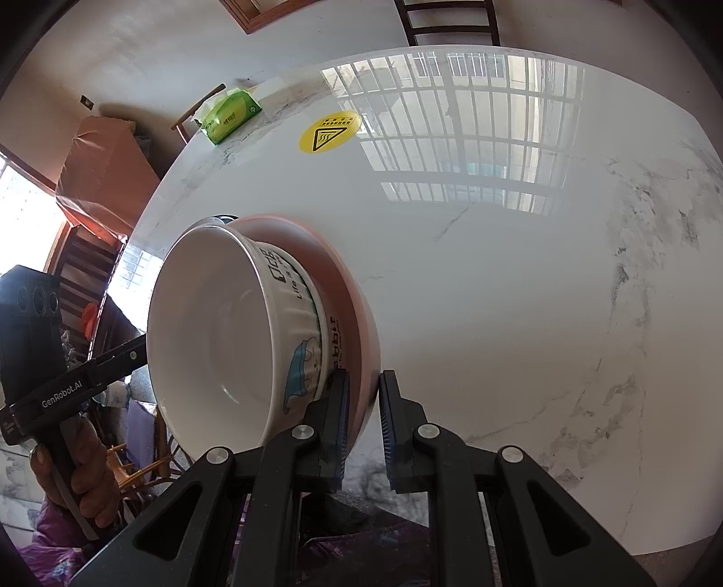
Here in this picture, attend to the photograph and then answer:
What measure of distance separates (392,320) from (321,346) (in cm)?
11.1

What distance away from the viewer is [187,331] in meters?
0.149

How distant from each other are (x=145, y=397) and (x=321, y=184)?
170.9 cm

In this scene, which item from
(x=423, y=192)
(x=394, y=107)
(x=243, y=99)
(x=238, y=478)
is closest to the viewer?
(x=238, y=478)

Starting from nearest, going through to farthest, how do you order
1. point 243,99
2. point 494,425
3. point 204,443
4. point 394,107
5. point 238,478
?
point 238,478
point 204,443
point 494,425
point 394,107
point 243,99

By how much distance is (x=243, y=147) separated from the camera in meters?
0.416

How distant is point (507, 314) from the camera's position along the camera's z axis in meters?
0.183

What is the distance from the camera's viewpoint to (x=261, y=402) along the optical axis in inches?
5.86

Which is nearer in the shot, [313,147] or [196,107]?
[313,147]

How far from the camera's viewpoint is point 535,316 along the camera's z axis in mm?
174

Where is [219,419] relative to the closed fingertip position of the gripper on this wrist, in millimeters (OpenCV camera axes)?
(-85, 29, 12)

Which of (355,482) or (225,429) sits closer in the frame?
(225,429)

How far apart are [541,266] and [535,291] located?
0.88 inches

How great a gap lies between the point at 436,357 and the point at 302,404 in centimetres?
11.9

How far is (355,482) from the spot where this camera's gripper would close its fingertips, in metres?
0.110

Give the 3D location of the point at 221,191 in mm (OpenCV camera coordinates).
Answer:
(-225, -190, 385)

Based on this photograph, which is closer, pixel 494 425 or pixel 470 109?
pixel 494 425

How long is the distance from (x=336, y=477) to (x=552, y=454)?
0.543 feet

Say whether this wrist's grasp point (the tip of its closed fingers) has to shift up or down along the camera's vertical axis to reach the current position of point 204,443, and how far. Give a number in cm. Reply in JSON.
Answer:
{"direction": "down", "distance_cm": 3.8}

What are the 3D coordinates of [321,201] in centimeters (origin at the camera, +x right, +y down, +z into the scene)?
(-4.2, -11.6, 28.4)

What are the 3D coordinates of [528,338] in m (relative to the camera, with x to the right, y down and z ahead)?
(0.119, 0.021, 0.172)

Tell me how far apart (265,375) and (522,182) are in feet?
0.858

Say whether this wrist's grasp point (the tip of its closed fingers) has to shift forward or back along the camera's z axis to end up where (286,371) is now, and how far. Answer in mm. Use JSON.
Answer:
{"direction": "back", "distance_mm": 36}

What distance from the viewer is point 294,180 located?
0.316 metres

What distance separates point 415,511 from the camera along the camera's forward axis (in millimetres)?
161

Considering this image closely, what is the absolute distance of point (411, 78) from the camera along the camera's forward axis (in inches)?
12.61

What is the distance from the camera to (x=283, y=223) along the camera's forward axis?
135 mm
